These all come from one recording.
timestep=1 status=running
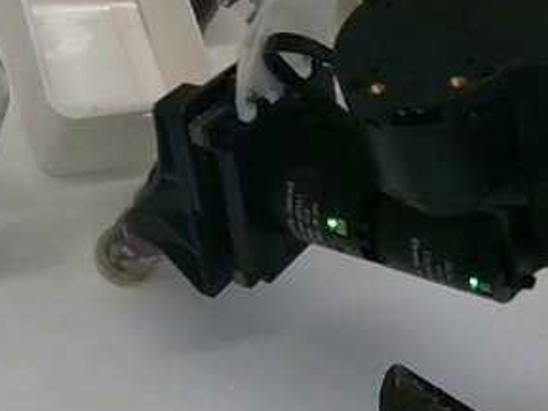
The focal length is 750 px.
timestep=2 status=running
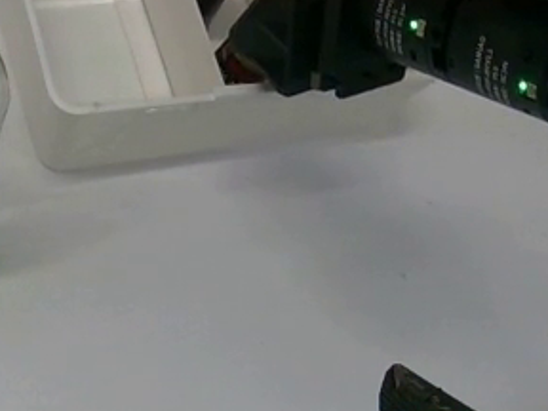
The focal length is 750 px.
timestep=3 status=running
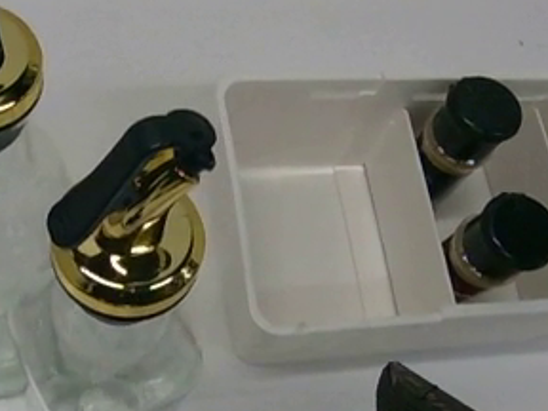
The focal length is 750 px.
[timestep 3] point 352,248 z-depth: 47.8 cm
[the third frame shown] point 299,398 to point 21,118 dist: 29.2 cm
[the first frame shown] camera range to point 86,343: 43.9 cm
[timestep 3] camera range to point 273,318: 44.3 cm
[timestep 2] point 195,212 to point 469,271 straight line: 23.0 cm
